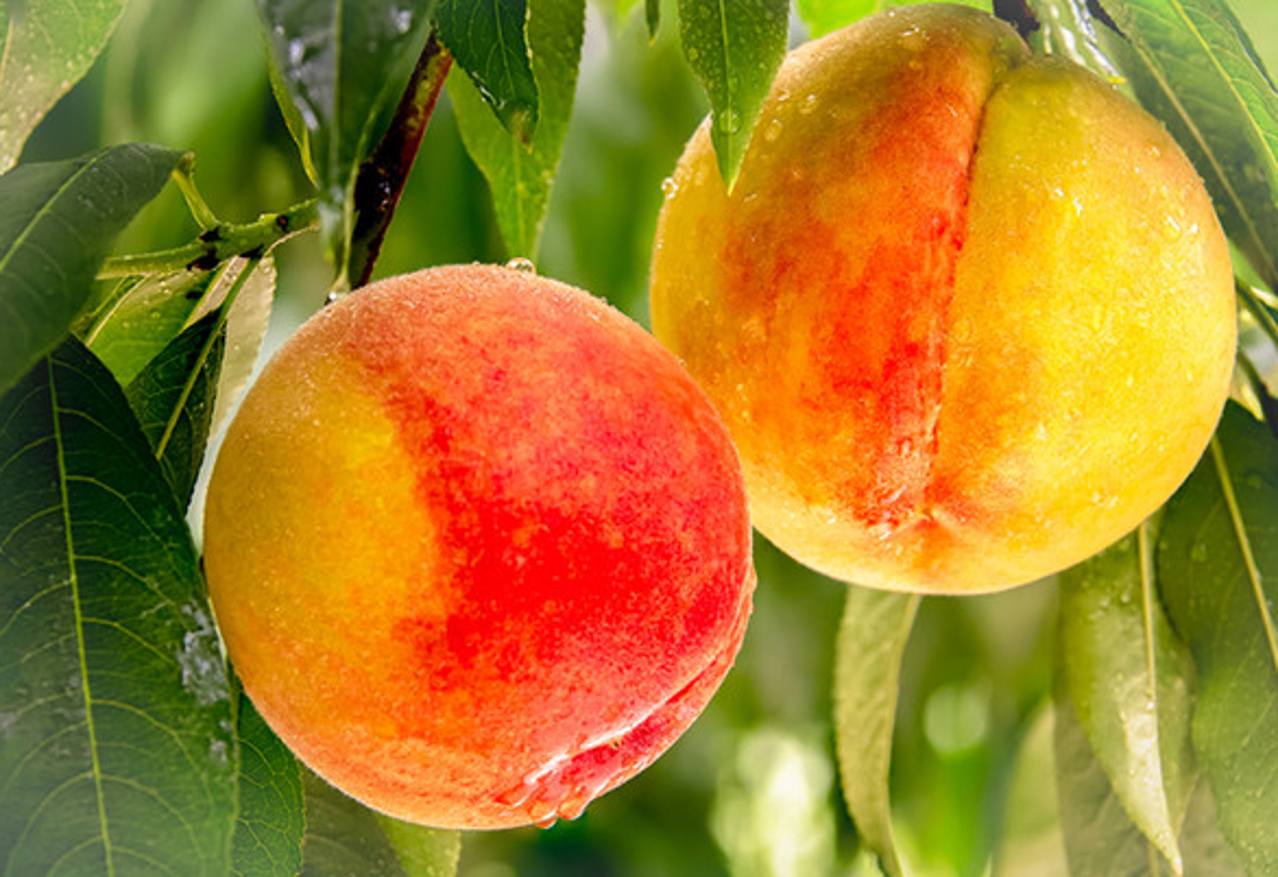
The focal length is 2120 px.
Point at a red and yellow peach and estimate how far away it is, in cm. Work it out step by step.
Location: (476, 546)
Endpoints: (402, 280), (555, 817)
Span in pixels = sqrt((555 - 402)^2 + (817 - 280)^2) = 558 px
Physical span ≈ 6.6 cm
Distance from the camera = focal length * physical span / span in pixels = 2120 * 6.6 / 558 = 25.1 cm
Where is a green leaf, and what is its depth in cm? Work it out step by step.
Location: (1128, 683)
Endpoints: (1102, 553), (1176, 871)
Span in pixels = sqrt((1176 - 1102)^2 + (871 - 553)^2) = 326 px
Physical span ≈ 5.5 cm
Distance from the camera = focal length * physical span / span in pixels = 2120 * 5.5 / 326 = 35.8 cm
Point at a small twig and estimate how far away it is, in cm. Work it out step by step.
Location: (393, 160)
Endpoints: (350, 286), (437, 38)
Span in pixels = sqrt((437 - 350)^2 + (286 - 38)^2) = 263 px
Physical span ≈ 3.6 cm
Distance from the camera = focal length * physical span / span in pixels = 2120 * 3.6 / 263 = 29.0 cm
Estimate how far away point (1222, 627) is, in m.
0.345
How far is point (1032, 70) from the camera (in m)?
0.296
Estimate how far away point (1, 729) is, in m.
0.245
